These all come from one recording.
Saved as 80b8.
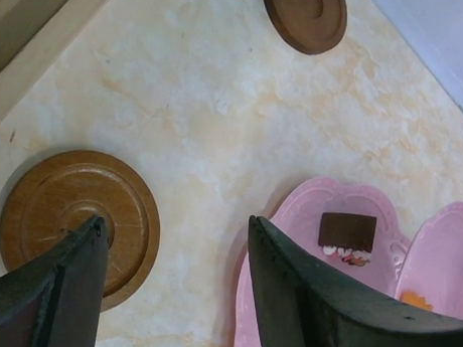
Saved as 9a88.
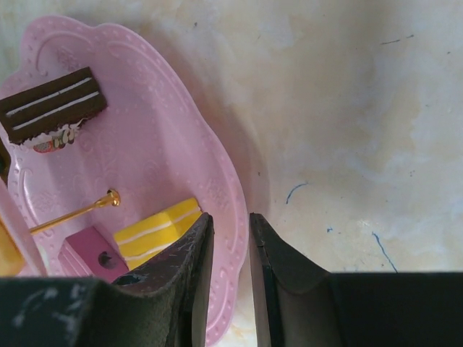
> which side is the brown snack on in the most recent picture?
Left
